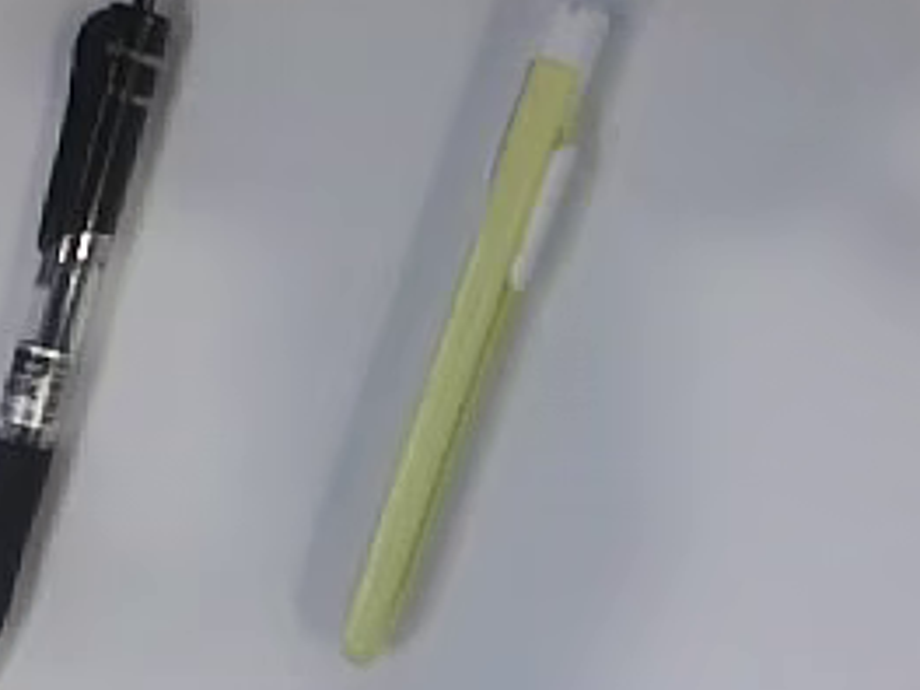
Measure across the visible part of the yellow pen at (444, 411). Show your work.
True size ≈ 12.7 cm
Opposite edges: (354, 660), (594, 5)
Apparent size = √((594 - 354)² + (660 - 5)²) = 698 px
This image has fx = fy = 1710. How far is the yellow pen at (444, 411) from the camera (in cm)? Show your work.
Depth = focal length · true size / apparent size = 1710 · 12.7 / 698 = 31.1 cm
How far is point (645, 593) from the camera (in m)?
0.322
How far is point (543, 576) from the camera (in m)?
0.324
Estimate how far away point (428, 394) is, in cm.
31.4
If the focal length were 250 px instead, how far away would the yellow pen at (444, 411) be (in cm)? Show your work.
Depth = focal length · true size / apparent size = 250 · 12.7 / 698 = 4.5 cm
